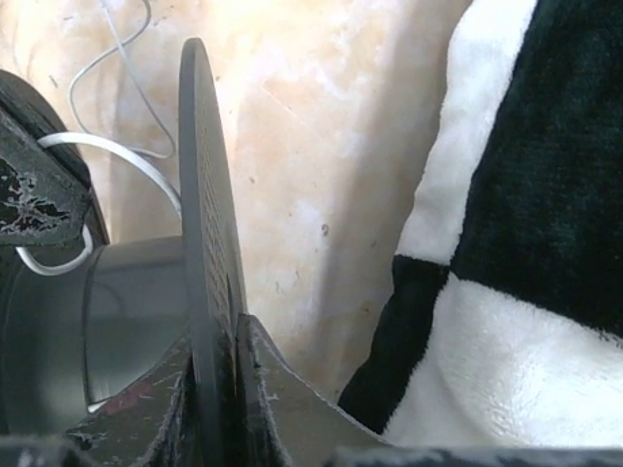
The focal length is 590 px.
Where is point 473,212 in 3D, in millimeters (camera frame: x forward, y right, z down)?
(213, 55, -7)

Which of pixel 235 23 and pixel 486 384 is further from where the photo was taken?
pixel 235 23

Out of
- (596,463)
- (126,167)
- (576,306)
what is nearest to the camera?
(596,463)

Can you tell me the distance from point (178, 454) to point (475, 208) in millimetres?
155

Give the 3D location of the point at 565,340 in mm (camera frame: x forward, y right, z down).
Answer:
(164, 67, 28)

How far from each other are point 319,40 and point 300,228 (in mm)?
96

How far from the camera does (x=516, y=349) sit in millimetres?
172

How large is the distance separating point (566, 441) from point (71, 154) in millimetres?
137

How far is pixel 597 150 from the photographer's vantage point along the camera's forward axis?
0.173m

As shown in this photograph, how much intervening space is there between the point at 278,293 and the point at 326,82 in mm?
109

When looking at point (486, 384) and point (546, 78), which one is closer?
point (486, 384)

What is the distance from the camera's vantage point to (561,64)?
0.193 m

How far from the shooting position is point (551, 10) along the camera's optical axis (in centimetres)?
21.0

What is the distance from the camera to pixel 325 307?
0.984 ft

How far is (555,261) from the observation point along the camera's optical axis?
0.566 feet

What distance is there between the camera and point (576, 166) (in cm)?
17.6

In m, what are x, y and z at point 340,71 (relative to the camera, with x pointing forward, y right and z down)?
(0.301, 0.013, -0.082)

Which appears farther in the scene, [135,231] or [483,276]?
[135,231]

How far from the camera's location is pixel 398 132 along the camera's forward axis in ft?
0.998

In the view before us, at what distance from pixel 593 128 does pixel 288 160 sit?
153 millimetres

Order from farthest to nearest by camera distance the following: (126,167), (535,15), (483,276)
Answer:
(126,167)
(535,15)
(483,276)

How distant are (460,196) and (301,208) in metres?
0.092

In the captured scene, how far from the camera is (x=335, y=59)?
0.988 feet
